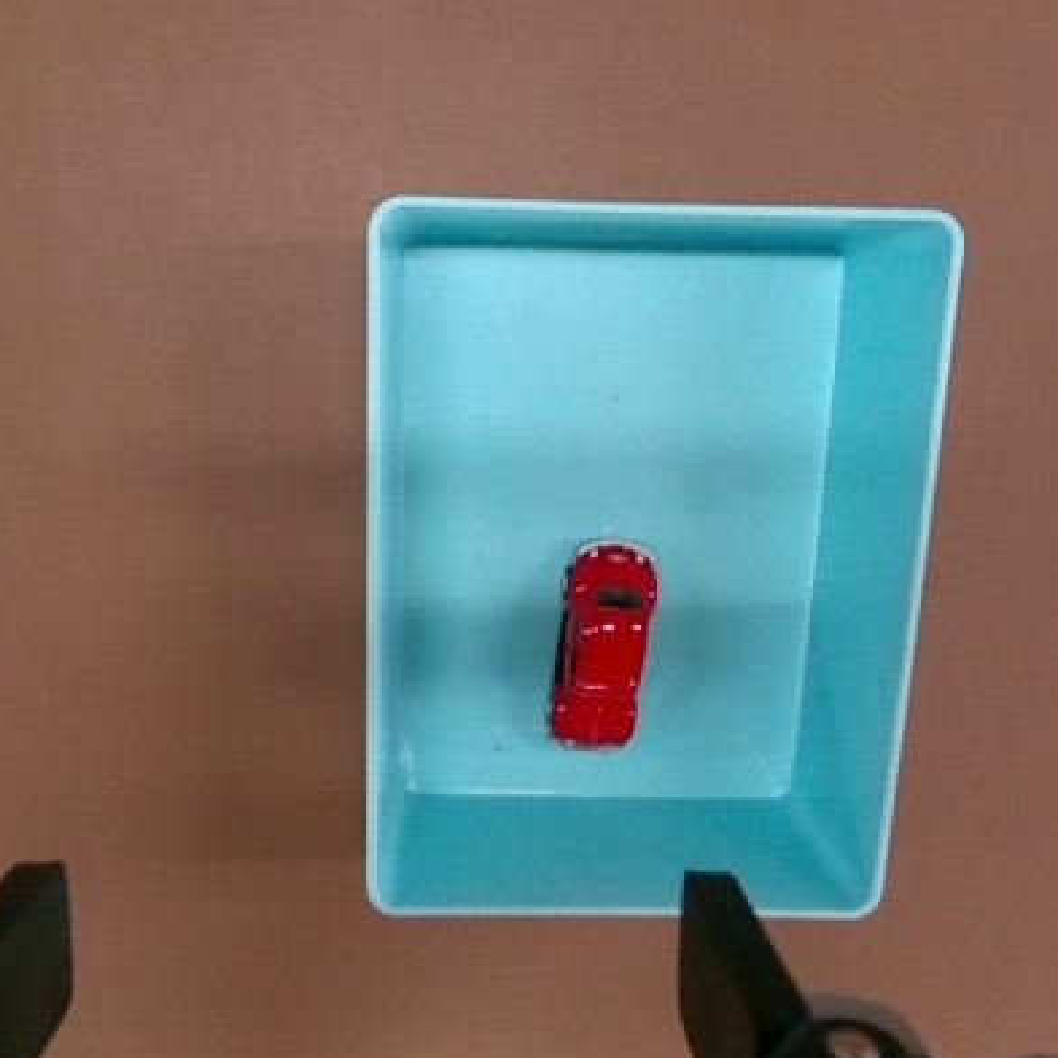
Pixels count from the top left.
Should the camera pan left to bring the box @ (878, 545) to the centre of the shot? no
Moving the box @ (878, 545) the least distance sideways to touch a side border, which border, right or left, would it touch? right
